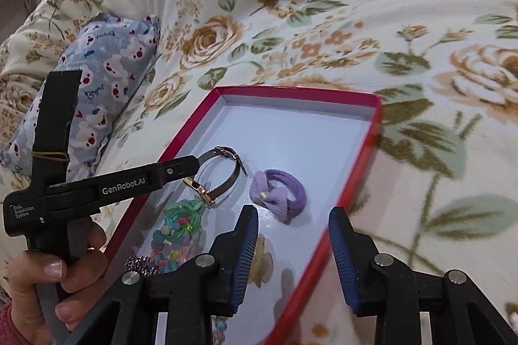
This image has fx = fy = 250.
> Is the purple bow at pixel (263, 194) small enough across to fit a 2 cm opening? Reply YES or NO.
NO
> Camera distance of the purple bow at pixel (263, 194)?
20.2 cm
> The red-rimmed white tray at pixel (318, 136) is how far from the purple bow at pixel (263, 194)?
7.4 cm
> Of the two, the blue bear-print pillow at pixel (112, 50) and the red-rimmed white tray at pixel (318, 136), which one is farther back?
the blue bear-print pillow
